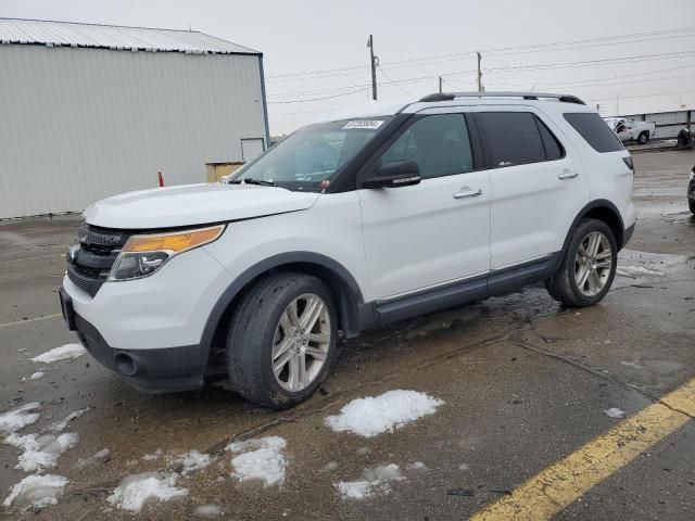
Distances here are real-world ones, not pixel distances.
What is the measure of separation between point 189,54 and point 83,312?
18.9 meters

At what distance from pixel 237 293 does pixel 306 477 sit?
1.02 meters

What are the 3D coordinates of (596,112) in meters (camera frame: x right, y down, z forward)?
(2.27, -1.35, 5.27)

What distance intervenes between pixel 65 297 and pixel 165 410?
88 cm

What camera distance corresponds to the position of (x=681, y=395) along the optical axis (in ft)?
10.8

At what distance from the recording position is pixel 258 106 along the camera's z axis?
21781 mm

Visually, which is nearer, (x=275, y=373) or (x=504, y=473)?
(x=504, y=473)

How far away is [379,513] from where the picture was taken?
239 centimetres

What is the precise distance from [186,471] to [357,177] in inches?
74.7

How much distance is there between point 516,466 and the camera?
2.70m

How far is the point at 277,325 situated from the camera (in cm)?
315

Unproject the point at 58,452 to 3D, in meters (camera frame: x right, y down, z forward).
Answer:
(-1.50, 1.00, 3.00)

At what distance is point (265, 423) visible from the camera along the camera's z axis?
319cm

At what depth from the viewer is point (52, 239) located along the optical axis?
1262 cm

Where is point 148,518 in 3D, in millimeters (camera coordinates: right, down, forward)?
(-839, 1086, 2432)

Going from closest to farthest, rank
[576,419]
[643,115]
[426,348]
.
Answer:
[576,419] < [426,348] < [643,115]

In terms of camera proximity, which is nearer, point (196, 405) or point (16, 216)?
point (196, 405)

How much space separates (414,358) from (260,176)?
5.54 ft

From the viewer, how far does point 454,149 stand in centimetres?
406

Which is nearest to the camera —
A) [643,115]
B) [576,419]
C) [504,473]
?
[504,473]

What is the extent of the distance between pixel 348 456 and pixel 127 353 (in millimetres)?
1233

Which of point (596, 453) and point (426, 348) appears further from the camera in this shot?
point (426, 348)

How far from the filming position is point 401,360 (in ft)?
13.3
